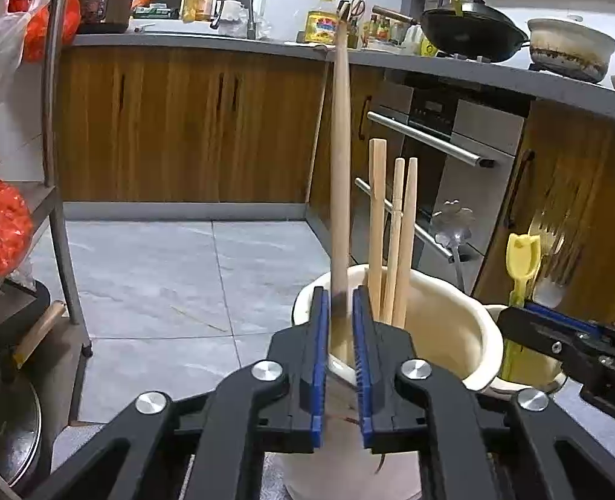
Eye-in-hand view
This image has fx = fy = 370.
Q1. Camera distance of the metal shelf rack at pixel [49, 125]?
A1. 0.572 m

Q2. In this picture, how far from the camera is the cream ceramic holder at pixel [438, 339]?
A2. 0.167 m

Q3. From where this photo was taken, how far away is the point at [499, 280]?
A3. 0.654 m

